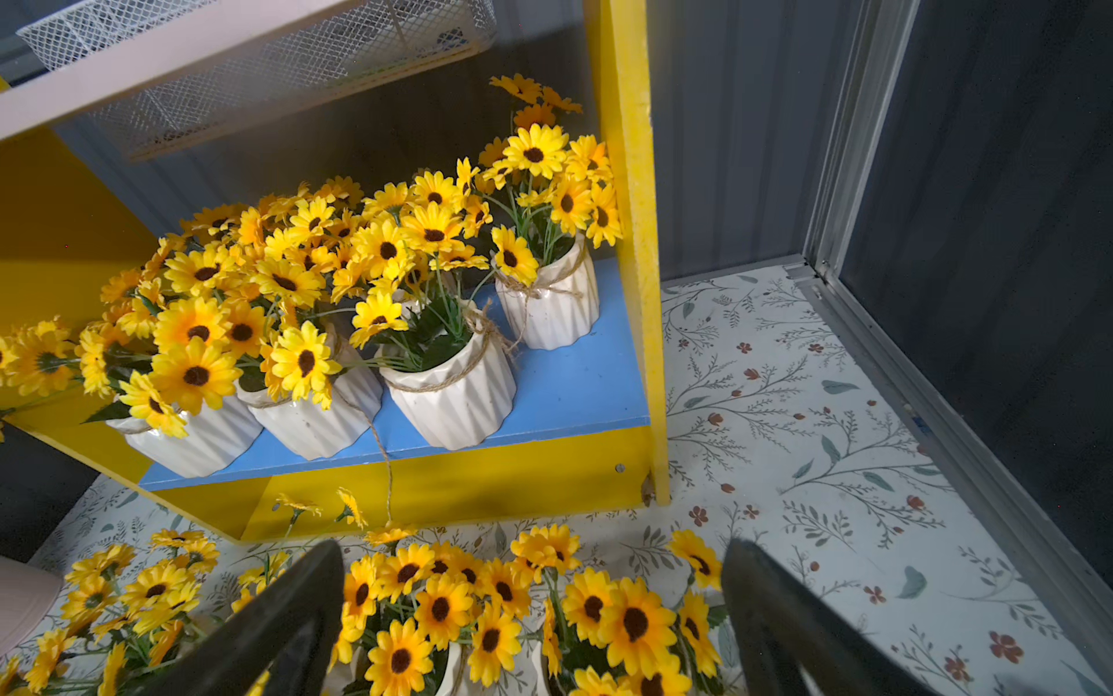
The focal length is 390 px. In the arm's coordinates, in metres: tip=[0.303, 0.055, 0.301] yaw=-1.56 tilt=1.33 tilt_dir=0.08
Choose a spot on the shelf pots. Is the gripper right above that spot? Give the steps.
Shelf pots: at (457, 399)
Going straight down, the gripper lands: below the picture
Error right in the picture ≈ -0.086 m
Error up in the picture ≈ 0.148 m
Picture right, in the arm's axes = (cos(yaw), sin(yaw)) = (cos(-1.56), sin(-1.56)) = (0.011, -1.000)
Picture up, in the arm's axes = (-sin(yaw), cos(yaw)) = (1.000, 0.011)
Move = error right × picture right + error up × picture up = -0.086 × (0.011, -1.000) + 0.148 × (1.000, 0.011) = (0.147, 0.088) m
Goal = tip + move = (0.303, 0.055) + (0.147, 0.088) = (0.450, 0.143) m
Length of the move = √(0.147² + 0.088²) = 0.171 m
Lined up (within 0.02 m)? 0.171 ≥ 0.02, so no
